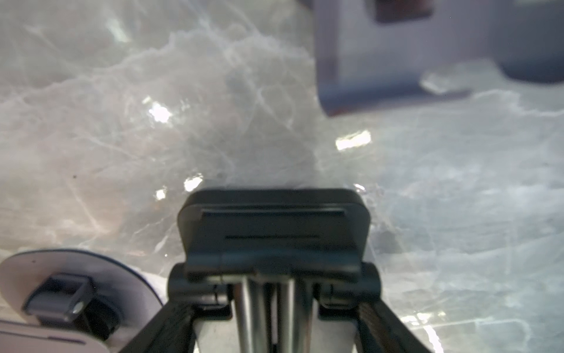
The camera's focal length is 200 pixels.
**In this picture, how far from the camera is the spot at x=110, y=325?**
107 mm.

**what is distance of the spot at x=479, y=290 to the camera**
101 mm.

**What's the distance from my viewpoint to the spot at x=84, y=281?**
95 mm.

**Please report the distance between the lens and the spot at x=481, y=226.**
84 mm.

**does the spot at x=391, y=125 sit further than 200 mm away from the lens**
No.

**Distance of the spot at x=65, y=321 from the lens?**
85 mm.

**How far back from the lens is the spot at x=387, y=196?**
79 mm.

